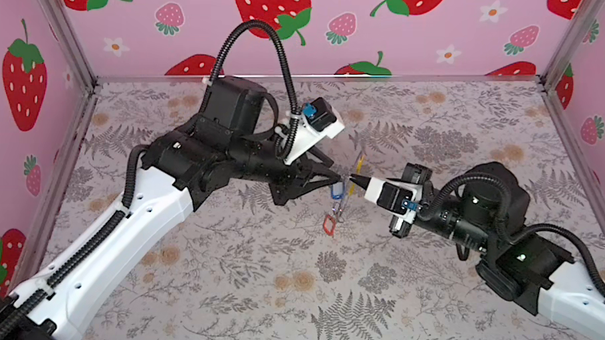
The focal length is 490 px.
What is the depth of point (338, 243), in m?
0.96
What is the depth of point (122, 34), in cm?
117.5
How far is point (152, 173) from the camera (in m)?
0.52
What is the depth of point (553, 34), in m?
1.17
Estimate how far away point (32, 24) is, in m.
1.02
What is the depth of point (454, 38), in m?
1.20
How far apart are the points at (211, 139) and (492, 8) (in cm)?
83.6
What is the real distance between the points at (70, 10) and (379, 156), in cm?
78.1
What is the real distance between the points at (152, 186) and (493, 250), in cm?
40.6
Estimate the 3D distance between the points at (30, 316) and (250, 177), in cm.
29.1
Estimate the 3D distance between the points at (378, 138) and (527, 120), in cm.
36.7
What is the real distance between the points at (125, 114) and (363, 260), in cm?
65.9
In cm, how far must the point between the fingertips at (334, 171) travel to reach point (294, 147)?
13.1
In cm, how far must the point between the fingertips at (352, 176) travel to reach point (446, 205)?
14.0
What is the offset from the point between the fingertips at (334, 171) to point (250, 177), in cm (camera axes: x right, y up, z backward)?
-11.5, 0.0, 8.4
